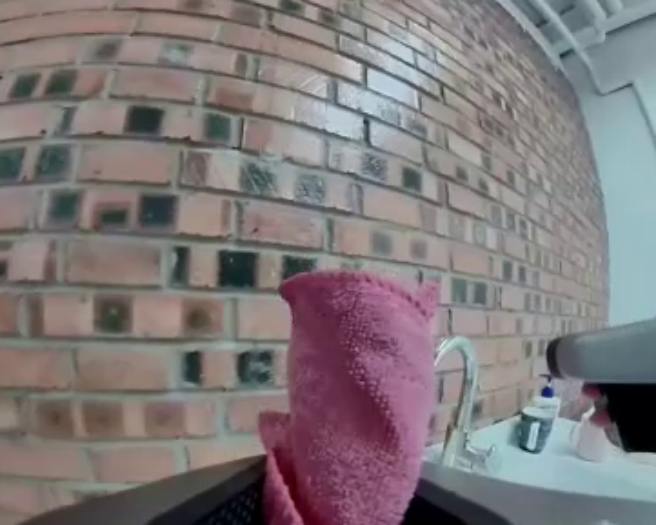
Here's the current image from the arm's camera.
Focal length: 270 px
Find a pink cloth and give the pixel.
(x=346, y=445)
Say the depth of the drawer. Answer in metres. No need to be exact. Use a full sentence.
I'd need a view that shows the drawer, and this one doesn't.
